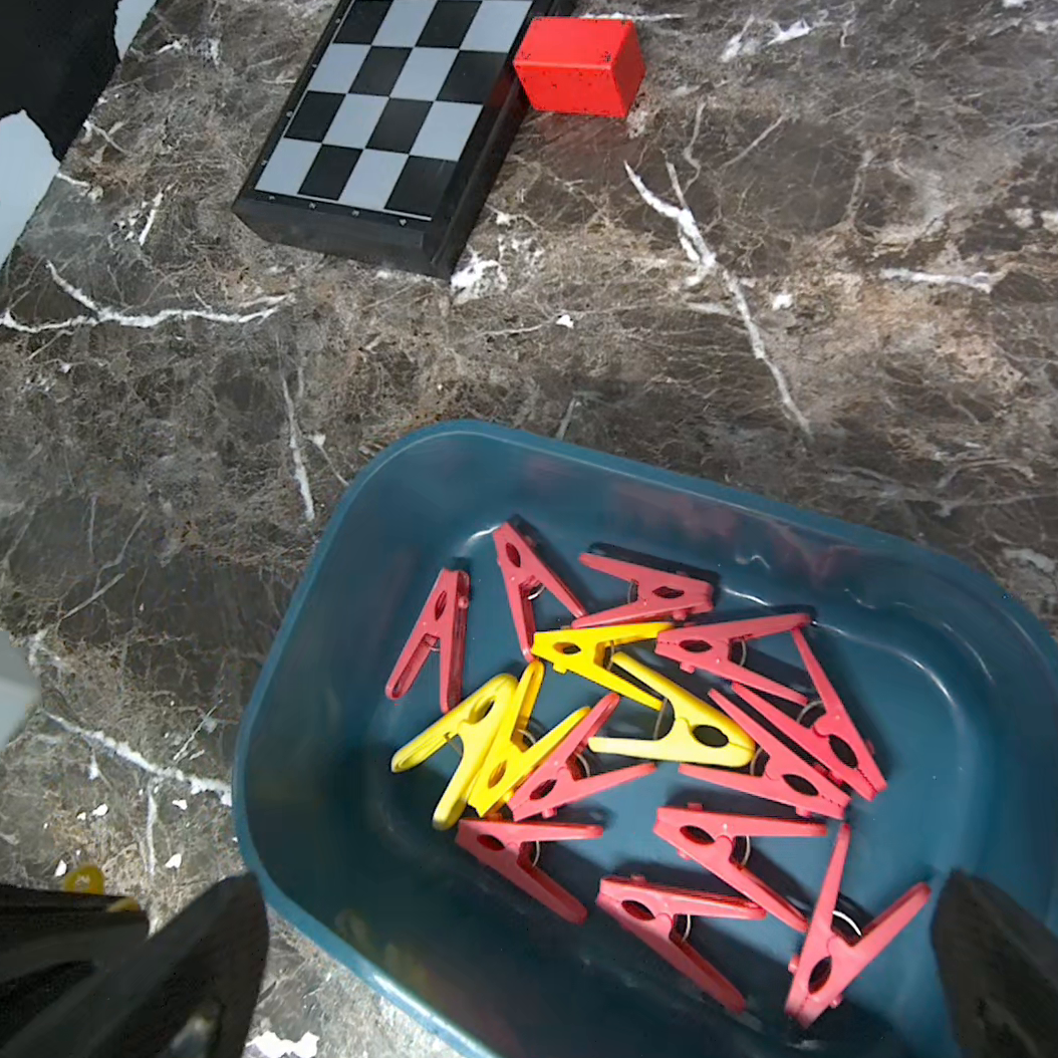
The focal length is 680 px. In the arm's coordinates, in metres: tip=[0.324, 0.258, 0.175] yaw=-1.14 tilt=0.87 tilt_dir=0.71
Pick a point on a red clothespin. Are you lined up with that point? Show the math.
Red clothespin: at (827, 952)
Going straight down, the gripper lands at: (735, 843)
Error right in the picture: about 0.026 m
Error up in the picture: about -0.029 m
Picture right, in the arm's axes = (cos(yaw), sin(yaw)) = (cos(-1.14), sin(-1.14)) = (0.418, -0.909)
Picture up, in the arm's axes = (-sin(yaw), cos(yaw)) = (0.909, 0.418)
Move = error right * picture right + error up * picture up = 0.026 * (0.418, -0.909) + (-0.029) * (0.909, 0.418) = (-0.015, -0.036) m
Goal = tip + move = (0.324, 0.258) + (-0.015, -0.036) = (0.309, 0.222) m
Length of the move = sqrt((-0.015)^2 + (-0.036)^2) = 0.039 m
Lined up (within 0.02 m)? 0.039 >= 0.02, so no
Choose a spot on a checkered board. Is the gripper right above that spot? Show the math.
Checkered board: at (378, 162)
Going straight down, the gripper lands at: (735, 843)
Error right in the picture: about -0.163 m
Error up in the picture: about 0.303 m
Picture right, in the arm's axes = (cos(yaw), sin(yaw)) = (cos(-1.14), sin(-1.14)) = (0.418, -0.909)
Picture up, in the arm's axes = (-sin(yaw), cos(yaw)) = (0.909, 0.418)
Move = error right * picture right + error up * picture up = -0.163 * (0.418, -0.909) + 0.303 * (0.909, 0.418) = (0.207, 0.275) m
Goal = tip + move = (0.324, 0.258) + (0.207, 0.275) = (0.531, 0.533) m
Length of the move = sqrt(0.207^2 + 0.275^2) = 0.344 m
Lined up (within 0.02 m)? 0.344 >= 0.02, so no
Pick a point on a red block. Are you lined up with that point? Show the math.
Red block: at (579, 57)
Going straight down, the gripper lands at: (735, 843)
Error right in the picture: about -0.052 m
Error up in the picture: about 0.331 m
Picture right, in the arm's axes = (cos(yaw), sin(yaw)) = (cos(-1.14), sin(-1.14)) = (0.418, -0.909)
Picture up, in the arm's axes = (-sin(yaw), cos(yaw)) = (0.909, 0.418)
Move = error right * picture right + error up * picture up = -0.052 * (0.418, -0.909) + 0.331 * (0.909, 0.418) = (0.279, 0.186) m
Goal = tip + move = (0.324, 0.258) + (0.279, 0.186) = (0.603, 0.444) m
Length of the move = sqrt(0.279^2 + 0.186^2) = 0.335 m
Lined up (within 0.02 m)? 0.335 >= 0.02, so no
